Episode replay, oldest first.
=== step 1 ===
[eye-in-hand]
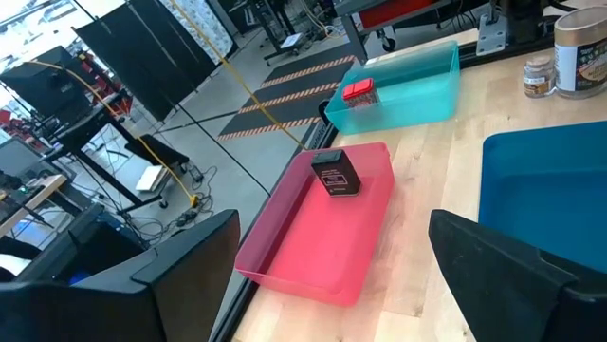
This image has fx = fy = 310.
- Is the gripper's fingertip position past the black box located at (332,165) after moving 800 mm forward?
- Yes.
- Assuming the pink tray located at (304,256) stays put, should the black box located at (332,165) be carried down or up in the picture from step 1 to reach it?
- Down.
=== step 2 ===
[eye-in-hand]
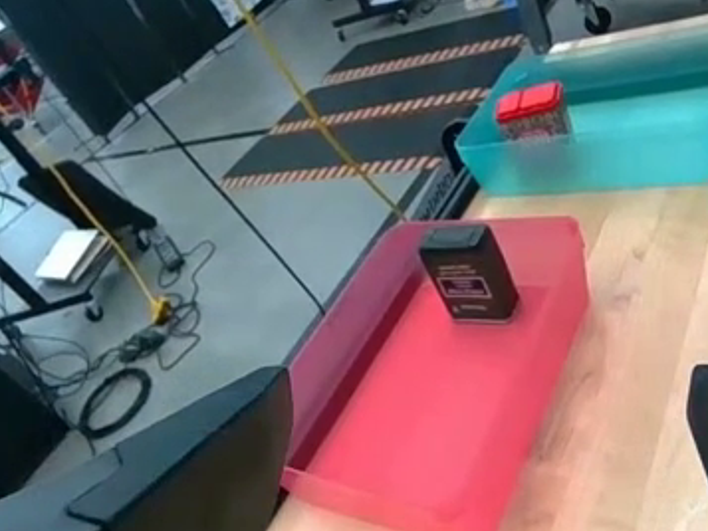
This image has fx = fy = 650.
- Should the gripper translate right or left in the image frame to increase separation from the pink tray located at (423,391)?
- Right.
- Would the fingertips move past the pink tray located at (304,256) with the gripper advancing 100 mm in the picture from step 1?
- No.
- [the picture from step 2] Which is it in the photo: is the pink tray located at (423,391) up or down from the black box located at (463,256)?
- Down.
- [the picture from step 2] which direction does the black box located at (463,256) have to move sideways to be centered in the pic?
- Left.
